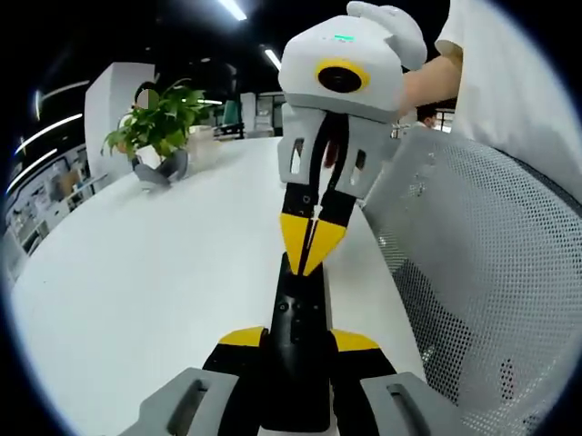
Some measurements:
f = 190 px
Q1. How far is the tabletop at <164, 272> located from the black remote at <299, 319>? Say it as you would aloud.
A1. one hundred fifty-nine millimetres

Q2. Out of the tabletop at <164, 272> and the spot at <301, 172>, which is closer in?
A2. the spot at <301, 172>

Q3. Calculate the distance from the spot at <341, 156> to the spot at <301, 172>. Say it as you would aloud.
A3. thirty-two millimetres

Q4. Please determine how far apart the spot at <152, 226> and the spot at <295, 76> are. Say it as you would aloud.
A4. three hundred one millimetres

